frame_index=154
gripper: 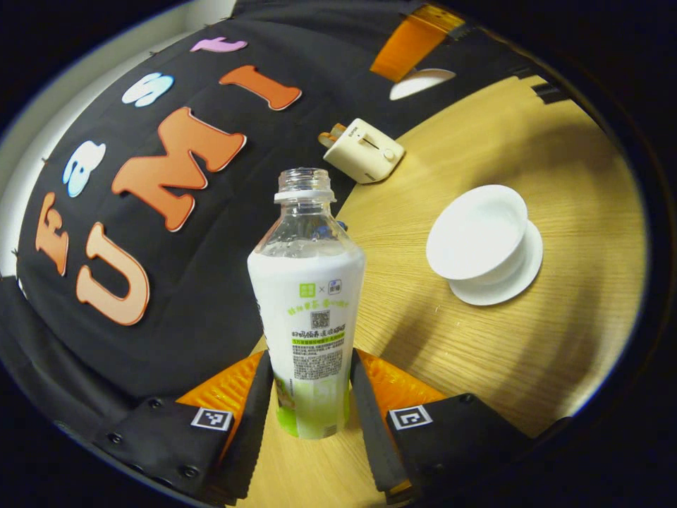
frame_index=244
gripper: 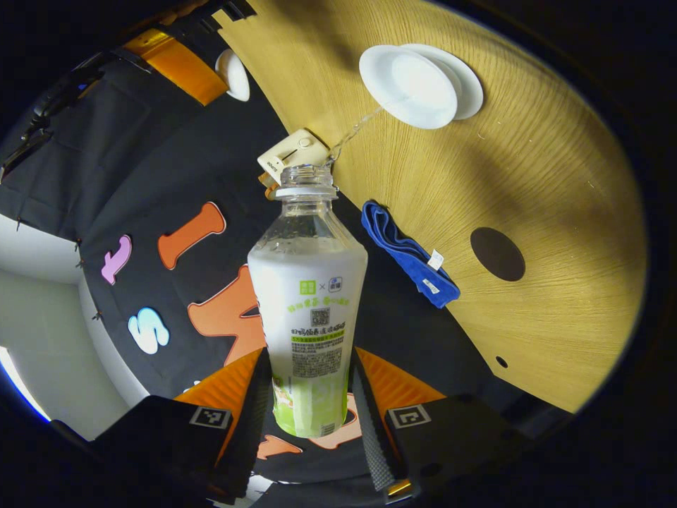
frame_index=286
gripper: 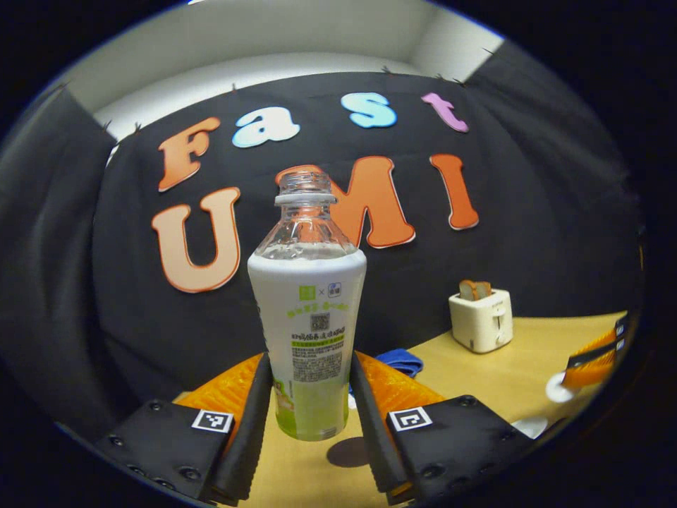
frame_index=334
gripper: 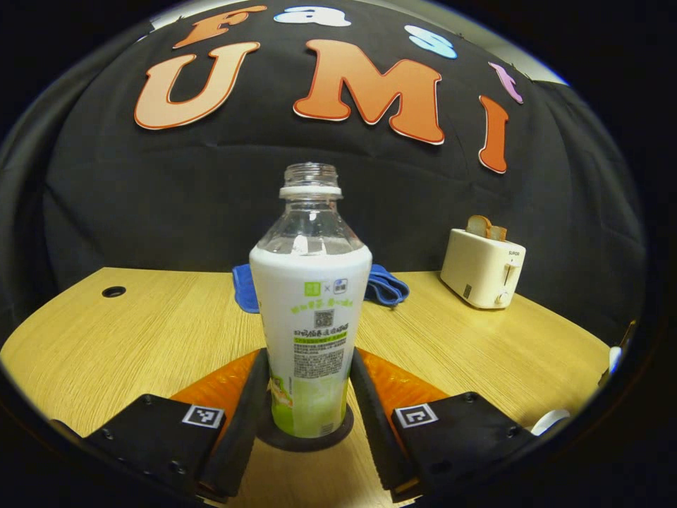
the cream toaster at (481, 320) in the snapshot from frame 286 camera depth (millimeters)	450
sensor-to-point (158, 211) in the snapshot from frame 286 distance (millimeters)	538
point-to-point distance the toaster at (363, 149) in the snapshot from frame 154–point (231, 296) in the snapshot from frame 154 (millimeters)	534
